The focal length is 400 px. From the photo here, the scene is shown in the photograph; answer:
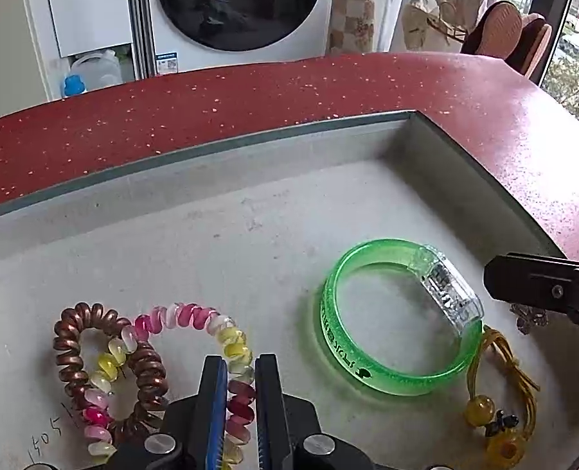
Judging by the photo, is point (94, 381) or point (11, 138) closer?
point (94, 381)

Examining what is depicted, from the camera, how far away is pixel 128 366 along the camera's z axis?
0.14m

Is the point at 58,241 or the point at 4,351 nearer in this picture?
the point at 4,351

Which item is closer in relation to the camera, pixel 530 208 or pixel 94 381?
pixel 94 381

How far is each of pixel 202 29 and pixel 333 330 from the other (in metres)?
1.15

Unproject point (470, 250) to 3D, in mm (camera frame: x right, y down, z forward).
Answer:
(104, 7, 211)

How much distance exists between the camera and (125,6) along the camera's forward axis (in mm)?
942

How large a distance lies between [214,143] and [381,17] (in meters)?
1.43

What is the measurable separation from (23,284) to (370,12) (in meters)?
1.41

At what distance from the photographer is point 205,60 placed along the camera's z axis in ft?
3.72

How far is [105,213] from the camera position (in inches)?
7.37

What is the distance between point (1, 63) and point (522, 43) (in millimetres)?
1223

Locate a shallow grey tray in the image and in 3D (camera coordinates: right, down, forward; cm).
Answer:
[173, 212], at (-6.1, -1.2, 20.3)

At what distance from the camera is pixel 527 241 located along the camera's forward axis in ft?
0.63

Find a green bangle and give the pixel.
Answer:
(392,322)

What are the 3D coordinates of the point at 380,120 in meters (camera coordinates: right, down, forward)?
(0.058, -0.071, 0.236)

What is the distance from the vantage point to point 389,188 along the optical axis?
0.24m

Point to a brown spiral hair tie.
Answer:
[73, 334]

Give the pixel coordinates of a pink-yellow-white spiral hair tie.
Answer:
[198,318]

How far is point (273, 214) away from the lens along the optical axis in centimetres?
21.1

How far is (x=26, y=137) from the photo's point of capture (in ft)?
0.83
